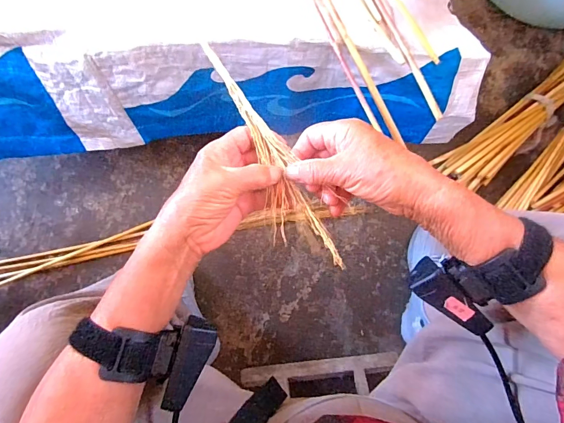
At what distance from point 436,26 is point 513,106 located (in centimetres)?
32.6

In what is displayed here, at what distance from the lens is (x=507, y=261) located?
253mm

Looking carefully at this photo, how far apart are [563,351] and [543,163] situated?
1.838 ft

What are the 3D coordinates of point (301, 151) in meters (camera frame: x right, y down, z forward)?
(0.017, -0.053, 0.320)

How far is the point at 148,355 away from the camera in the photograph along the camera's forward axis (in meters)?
0.278

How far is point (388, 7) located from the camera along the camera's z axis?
0.450 m

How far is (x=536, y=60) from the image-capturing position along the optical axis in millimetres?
746

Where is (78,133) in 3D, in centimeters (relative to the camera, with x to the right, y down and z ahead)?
(-33.0, -12.6, 58.7)

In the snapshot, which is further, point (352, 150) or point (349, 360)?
point (349, 360)

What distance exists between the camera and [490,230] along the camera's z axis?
0.255 metres

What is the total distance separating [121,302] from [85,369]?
49mm

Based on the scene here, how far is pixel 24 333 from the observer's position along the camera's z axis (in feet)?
0.989

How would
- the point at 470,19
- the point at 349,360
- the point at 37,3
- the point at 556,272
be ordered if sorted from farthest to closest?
the point at 470,19 > the point at 349,360 > the point at 37,3 > the point at 556,272

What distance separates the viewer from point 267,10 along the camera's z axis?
456 millimetres

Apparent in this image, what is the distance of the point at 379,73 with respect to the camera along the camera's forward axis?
1.582 ft

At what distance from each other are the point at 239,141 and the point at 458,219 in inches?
7.33

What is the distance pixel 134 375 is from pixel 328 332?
1.520 ft

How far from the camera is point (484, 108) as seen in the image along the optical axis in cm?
73.4

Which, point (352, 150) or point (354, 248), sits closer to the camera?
point (352, 150)

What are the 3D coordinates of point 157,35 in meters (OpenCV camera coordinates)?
(-0.156, -0.220, 0.455)

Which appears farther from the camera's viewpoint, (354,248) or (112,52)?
(354,248)

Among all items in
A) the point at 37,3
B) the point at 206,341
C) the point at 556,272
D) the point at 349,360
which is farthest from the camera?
the point at 349,360

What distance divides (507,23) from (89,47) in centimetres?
80.0
